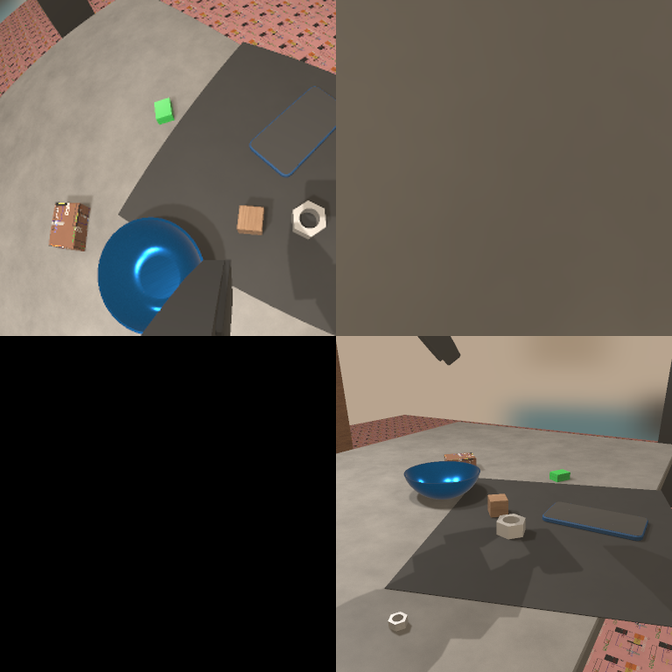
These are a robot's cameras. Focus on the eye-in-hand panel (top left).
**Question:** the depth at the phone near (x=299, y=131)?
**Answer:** 341 mm

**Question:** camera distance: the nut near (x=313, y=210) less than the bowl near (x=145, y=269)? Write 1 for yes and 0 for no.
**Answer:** 1

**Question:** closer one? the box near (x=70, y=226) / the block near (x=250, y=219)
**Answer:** The block

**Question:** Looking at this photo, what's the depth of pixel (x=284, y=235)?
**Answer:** 302 mm

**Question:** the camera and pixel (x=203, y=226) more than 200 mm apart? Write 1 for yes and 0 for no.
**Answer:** 1

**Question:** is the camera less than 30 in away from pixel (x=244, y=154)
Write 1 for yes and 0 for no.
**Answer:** 1

